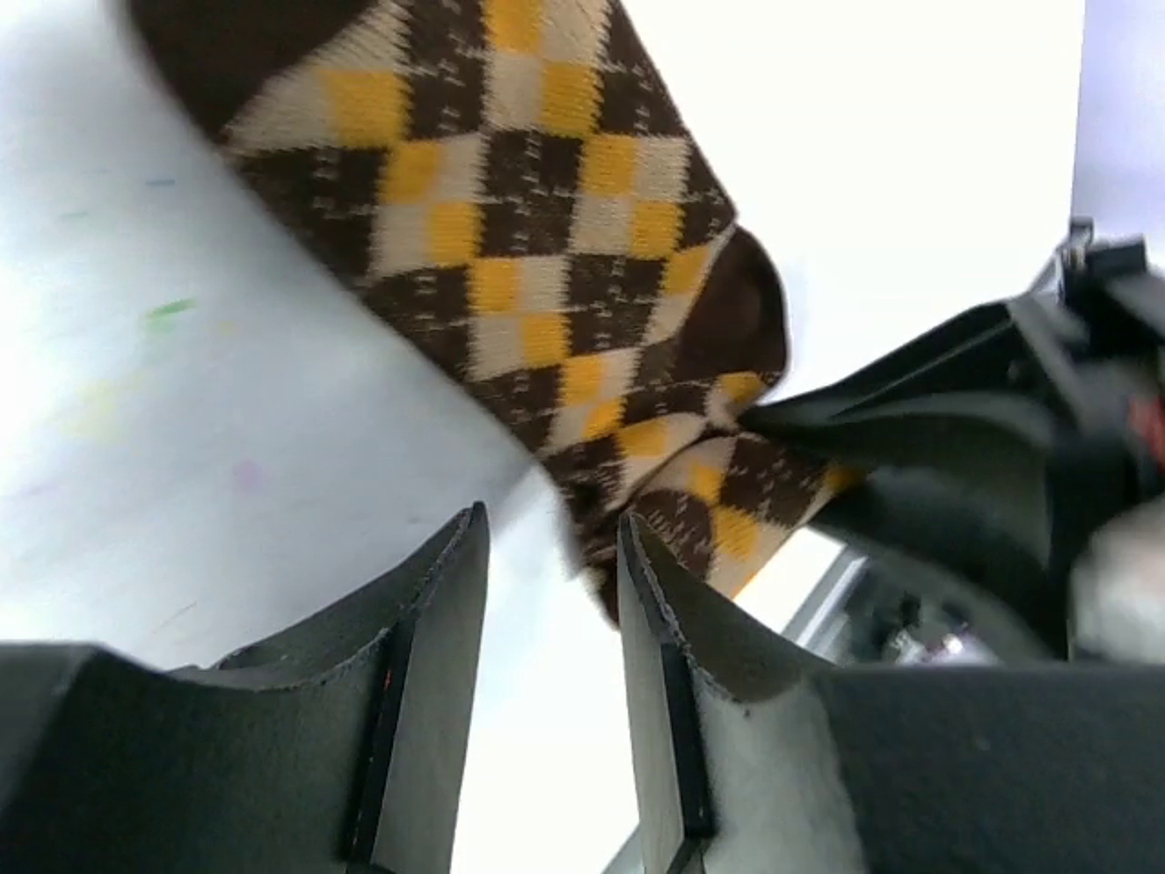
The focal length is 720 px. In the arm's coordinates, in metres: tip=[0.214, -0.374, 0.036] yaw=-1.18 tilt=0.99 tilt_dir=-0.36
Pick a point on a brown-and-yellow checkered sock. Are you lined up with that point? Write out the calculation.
Brown-and-yellow checkered sock: at (486, 162)
Going straight down, the gripper lands at: (477, 500)
Gap right in the image ≈ -0.007 m
Gap up in the image ≈ 0.072 m
Image right, in the arm's axes = (cos(yaw), sin(yaw)) = (cos(-1.18), sin(-1.18)) = (0.381, -0.925)
Image up, in the arm's axes = (-sin(yaw), cos(yaw)) = (0.925, 0.381)
Move = gap right × image right + gap up × image up = -0.007 × (0.381, -0.925) + 0.072 × (0.925, 0.381) = (0.064, 0.034) m
Goal = tip + move = (0.214, -0.374) + (0.064, 0.034) = (0.278, -0.340) m
Length of the move = √(0.064² + 0.034²) = 0.072 m
Lined up (within 0.02 m)? 0.072 ≥ 0.02, so no
